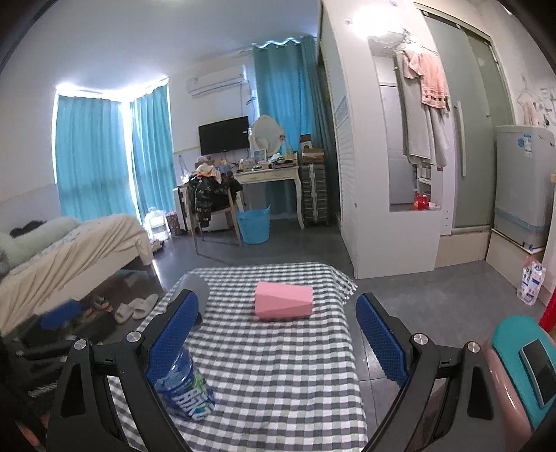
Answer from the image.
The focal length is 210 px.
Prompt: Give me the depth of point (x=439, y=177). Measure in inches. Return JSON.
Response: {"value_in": 40.4}

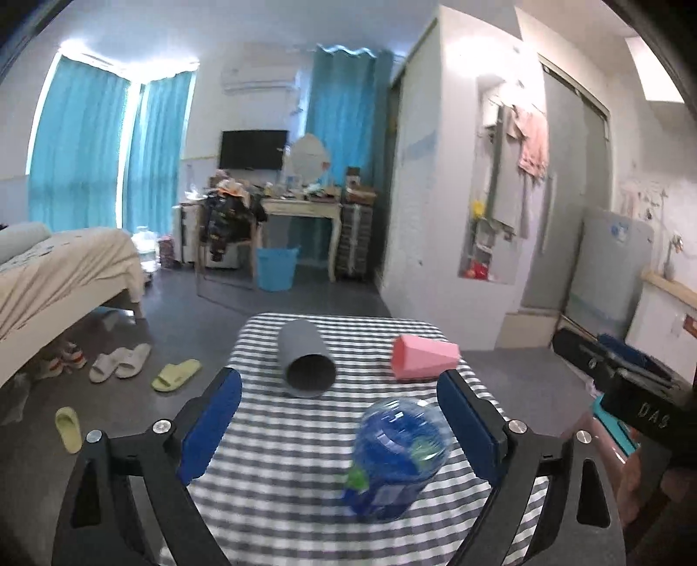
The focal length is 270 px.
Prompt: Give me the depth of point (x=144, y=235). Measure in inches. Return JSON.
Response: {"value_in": 83.9}

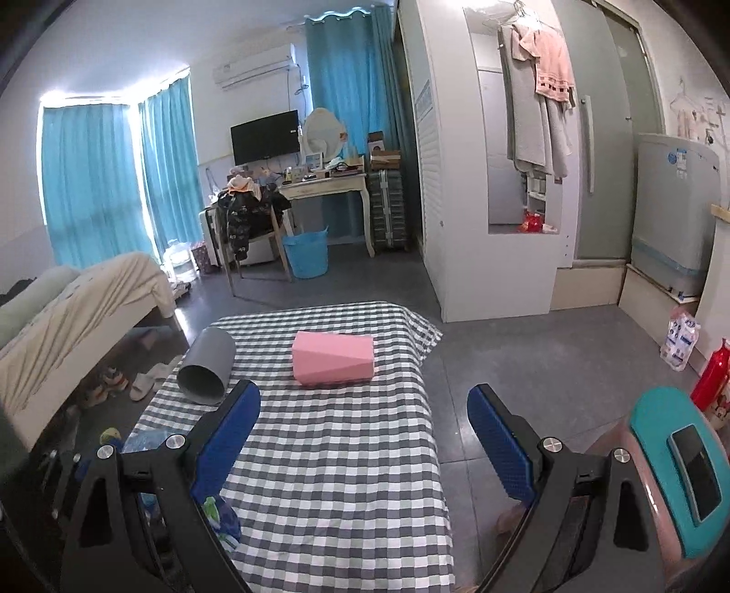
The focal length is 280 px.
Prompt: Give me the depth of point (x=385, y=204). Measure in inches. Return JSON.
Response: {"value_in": 86.1}

